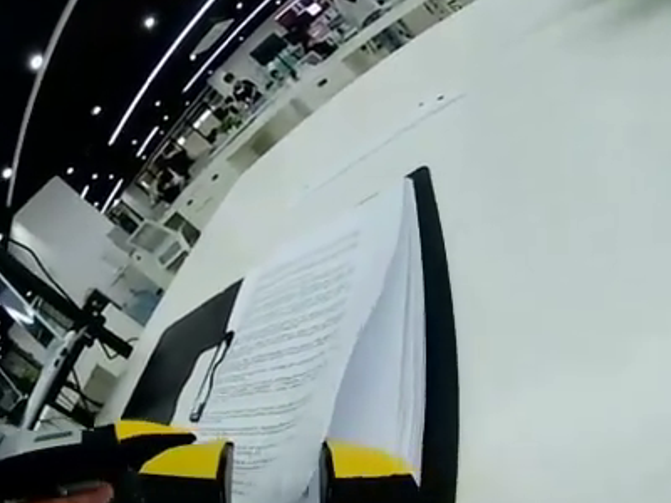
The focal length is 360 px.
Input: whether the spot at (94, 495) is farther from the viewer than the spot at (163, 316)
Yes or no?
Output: no
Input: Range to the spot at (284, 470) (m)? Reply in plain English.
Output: The estimated depth of the spot at (284, 470) from the camera is 0.159 m.
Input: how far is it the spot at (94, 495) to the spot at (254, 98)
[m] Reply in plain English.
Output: The distance of the spot at (94, 495) from the spot at (254, 98) is about 5.858 m.
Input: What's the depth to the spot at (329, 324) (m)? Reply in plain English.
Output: By my estimate, the spot at (329, 324) is 0.231 m from the camera.
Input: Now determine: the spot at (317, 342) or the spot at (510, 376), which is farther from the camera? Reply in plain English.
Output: Given the spot at (317, 342) and the spot at (510, 376), the farther one from the lens is the spot at (317, 342).
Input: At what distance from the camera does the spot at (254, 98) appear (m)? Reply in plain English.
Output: By my estimate, the spot at (254, 98) is 5.250 m from the camera.
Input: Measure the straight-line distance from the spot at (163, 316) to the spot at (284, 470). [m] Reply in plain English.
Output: Measured point to point, the spot at (163, 316) and the spot at (284, 470) are 0.563 m apart.
